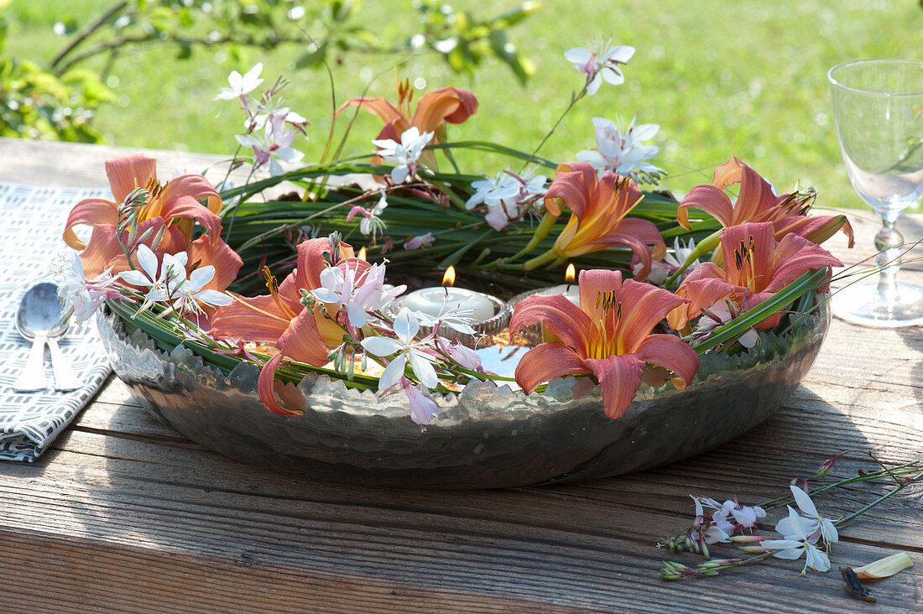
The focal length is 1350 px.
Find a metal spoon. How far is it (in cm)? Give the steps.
Position in the image: (40, 332)
Endpoints: (39, 283), (44, 387)
Apparent span = sqrt((44 - 39)^2 + (387 - 283)^2) = 104 px
Actual span: about 6.7 cm
Distance = focal length * actual span / apparent span = 1350 * 6.7 / 104 = 87.0 cm
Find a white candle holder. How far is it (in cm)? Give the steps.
Position in the image: (450, 301)
Endpoints: (394, 299), (508, 321)
Apparent span = sqrt((508 - 394)^2 + (321 - 299)^2) = 116 px
Actual span: about 6.9 cm
Distance = focal length * actual span / apparent span = 1350 * 6.9 / 116 = 80.3 cm
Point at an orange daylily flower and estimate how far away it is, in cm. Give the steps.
Position in the image: (603, 337)
Endpoints: (509, 328), (698, 356)
Apparent span = sqrt((698 - 509)^2 + (356 - 328)^2) = 191 px
Actual span: about 9.3 cm
Distance = focal length * actual span / apparent span = 1350 * 9.3 / 191 = 65.7 cm
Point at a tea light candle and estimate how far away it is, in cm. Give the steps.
Position in the image: (450, 302)
Endpoints: (400, 299), (495, 307)
Apparent span = sqrt((495 - 400)^2 + (307 - 299)^2) = 95 px
Actual span: about 5.6 cm
Distance = focal length * actual span / apparent span = 1350 * 5.6 / 95 = 79.6 cm
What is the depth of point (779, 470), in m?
0.738
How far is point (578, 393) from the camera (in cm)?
66.6
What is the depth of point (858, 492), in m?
0.722
